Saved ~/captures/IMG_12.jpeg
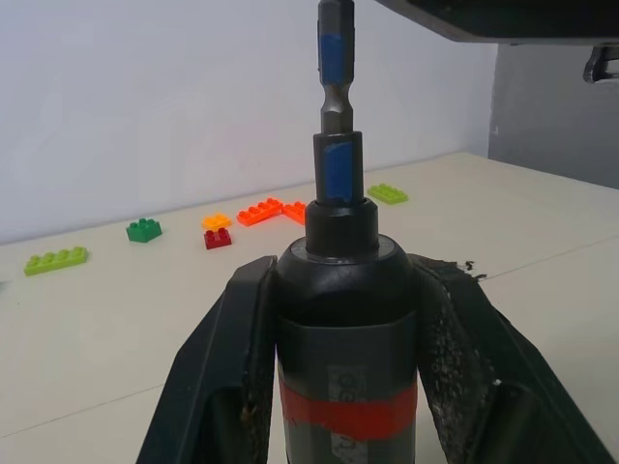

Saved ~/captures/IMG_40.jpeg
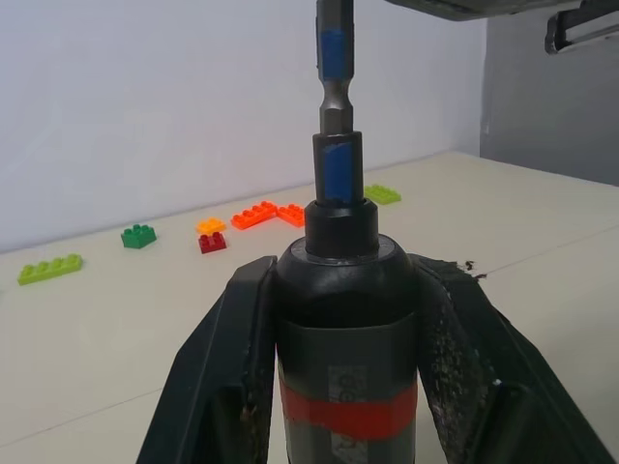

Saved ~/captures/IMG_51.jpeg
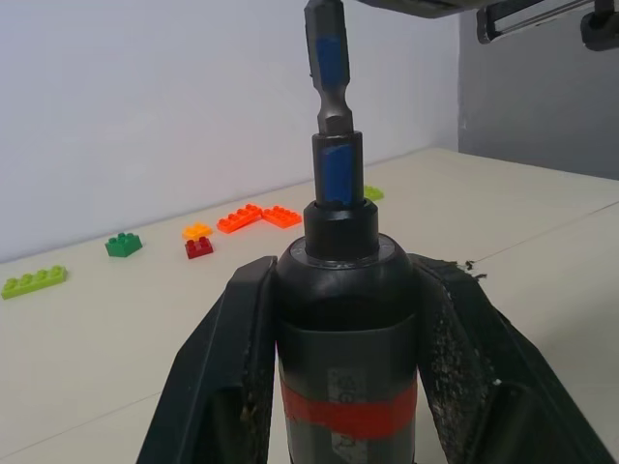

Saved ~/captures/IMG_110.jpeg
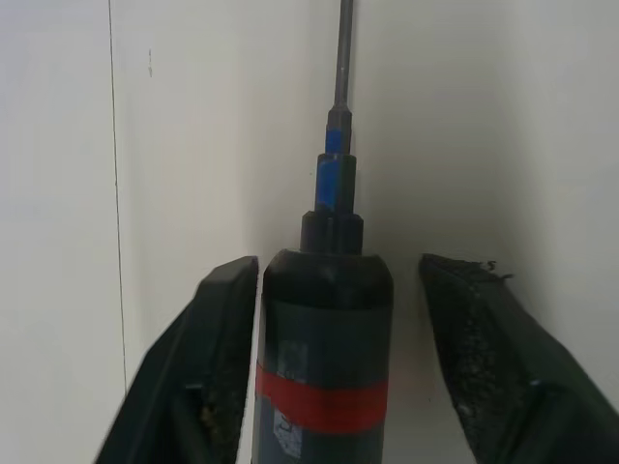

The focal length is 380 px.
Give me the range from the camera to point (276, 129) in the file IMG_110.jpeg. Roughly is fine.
120 mm
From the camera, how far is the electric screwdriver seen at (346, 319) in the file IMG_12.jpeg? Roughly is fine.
78 mm
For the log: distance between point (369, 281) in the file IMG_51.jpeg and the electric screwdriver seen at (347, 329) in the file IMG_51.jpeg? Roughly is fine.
11 mm
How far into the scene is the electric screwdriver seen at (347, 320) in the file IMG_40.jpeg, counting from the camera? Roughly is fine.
78 mm
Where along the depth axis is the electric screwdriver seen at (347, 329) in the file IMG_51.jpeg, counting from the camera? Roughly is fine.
78 mm
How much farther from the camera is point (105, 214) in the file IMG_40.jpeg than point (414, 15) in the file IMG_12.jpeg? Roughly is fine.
501 mm
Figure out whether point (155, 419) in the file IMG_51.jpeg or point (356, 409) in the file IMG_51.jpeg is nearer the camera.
point (155, 419) in the file IMG_51.jpeg
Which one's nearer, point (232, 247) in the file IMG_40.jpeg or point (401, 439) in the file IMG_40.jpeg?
point (401, 439) in the file IMG_40.jpeg
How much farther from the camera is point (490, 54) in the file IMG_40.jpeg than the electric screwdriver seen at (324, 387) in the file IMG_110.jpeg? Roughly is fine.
666 mm
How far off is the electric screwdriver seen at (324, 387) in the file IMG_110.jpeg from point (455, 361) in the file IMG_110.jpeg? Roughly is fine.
29 mm
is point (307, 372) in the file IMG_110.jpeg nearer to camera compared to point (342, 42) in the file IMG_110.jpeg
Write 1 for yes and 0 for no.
1
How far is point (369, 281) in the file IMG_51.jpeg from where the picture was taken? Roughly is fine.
78 mm
